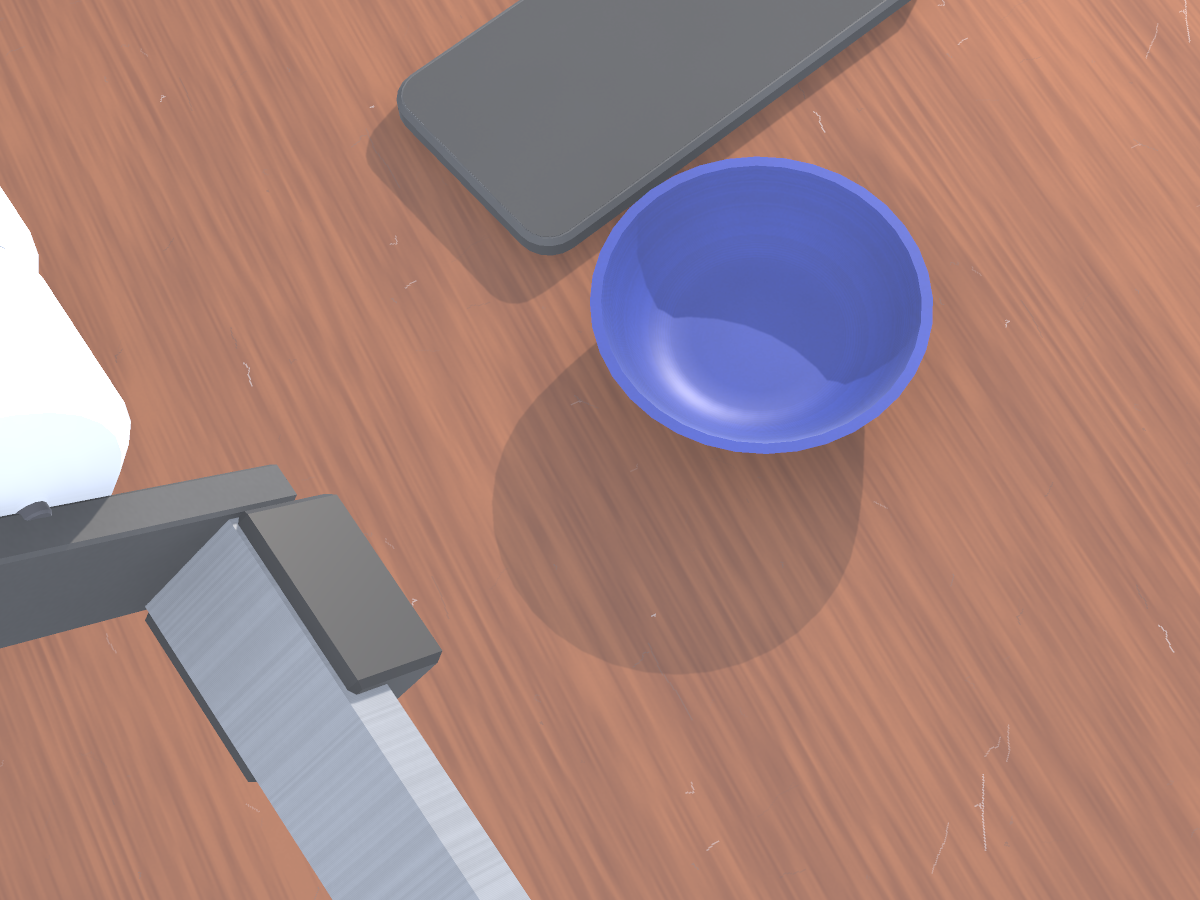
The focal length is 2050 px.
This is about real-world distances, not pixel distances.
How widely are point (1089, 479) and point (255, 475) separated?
327 mm

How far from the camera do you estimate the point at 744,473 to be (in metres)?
0.547

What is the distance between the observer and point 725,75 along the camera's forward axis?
0.594 meters

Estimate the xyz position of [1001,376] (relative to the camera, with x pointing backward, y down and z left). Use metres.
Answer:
(-0.558, -0.020, -0.109)

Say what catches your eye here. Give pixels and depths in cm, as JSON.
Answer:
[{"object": "bowl", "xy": [761, 305], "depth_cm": 56.5}]

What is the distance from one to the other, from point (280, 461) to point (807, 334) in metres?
0.147

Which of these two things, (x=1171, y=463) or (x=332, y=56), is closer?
(x=1171, y=463)

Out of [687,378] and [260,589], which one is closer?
[260,589]

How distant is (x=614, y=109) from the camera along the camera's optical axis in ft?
1.936

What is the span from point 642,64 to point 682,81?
13 millimetres

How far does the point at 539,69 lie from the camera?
597 millimetres

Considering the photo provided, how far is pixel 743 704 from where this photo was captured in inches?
20.44

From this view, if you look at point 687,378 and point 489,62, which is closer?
point 687,378

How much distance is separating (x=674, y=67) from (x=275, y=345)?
0.142 meters

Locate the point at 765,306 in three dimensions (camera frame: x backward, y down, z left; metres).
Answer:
(-0.565, -0.040, -0.046)

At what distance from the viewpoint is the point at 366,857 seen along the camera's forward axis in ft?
0.843

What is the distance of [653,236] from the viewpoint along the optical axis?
56.4cm

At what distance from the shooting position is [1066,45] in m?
0.606
